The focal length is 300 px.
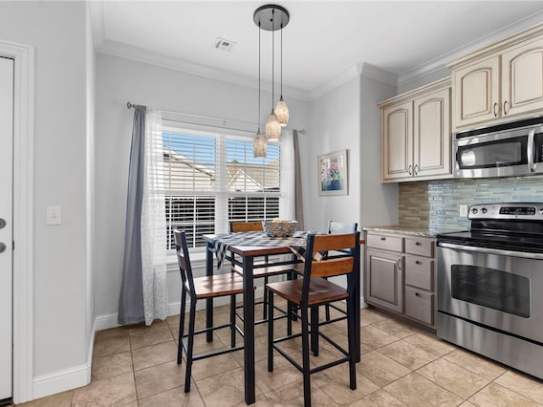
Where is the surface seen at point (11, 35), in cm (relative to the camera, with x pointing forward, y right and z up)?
(181, -151, 98)

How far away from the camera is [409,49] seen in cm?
298

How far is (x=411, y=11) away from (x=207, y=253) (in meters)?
2.60

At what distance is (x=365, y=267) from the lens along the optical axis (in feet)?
11.0

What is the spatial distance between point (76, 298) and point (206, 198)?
1.78m

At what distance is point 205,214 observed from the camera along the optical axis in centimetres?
353

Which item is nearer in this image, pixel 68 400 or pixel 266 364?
pixel 68 400

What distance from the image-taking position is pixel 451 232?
268 centimetres

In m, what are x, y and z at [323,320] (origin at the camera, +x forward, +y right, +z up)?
(2.99, 0.52, -1.16)

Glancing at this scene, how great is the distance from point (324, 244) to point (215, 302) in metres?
2.15

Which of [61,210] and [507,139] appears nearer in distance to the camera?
[61,210]

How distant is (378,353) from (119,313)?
235 cm

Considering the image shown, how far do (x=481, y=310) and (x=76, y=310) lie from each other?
286 centimetres

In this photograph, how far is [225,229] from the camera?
3655 millimetres

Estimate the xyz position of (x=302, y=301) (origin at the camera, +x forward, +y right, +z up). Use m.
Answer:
(1.74, 0.18, -0.57)

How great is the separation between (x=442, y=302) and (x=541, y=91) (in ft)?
5.79

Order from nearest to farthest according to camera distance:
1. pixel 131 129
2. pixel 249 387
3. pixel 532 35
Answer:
pixel 249 387
pixel 532 35
pixel 131 129

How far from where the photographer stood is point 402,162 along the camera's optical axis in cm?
327

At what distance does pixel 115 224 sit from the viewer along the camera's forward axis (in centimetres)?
299

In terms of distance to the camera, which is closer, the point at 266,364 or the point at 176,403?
the point at 176,403

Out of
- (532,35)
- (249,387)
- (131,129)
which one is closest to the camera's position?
(249,387)

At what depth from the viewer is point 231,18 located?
8.33ft

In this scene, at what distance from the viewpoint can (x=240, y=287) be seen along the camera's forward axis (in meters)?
2.14
